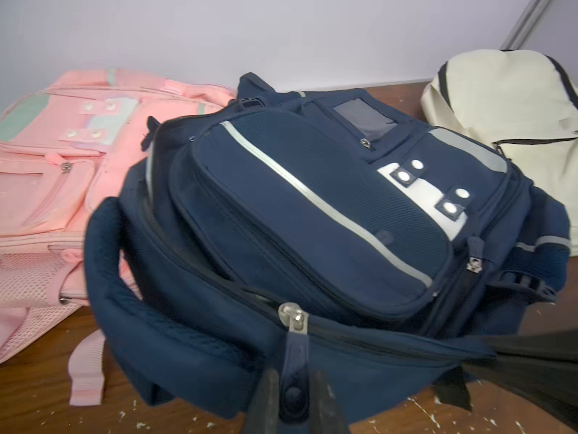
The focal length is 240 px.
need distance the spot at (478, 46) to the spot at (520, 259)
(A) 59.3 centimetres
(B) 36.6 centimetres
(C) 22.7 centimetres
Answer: A
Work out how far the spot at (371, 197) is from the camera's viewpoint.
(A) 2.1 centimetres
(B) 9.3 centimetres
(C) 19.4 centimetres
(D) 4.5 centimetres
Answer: C
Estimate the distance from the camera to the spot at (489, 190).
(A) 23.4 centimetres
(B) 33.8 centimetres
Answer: A
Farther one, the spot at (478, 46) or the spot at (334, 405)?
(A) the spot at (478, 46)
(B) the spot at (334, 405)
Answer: A
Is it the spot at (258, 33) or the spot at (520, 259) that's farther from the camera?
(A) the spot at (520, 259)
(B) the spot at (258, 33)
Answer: B
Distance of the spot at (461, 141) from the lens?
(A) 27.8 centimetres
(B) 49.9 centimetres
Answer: A
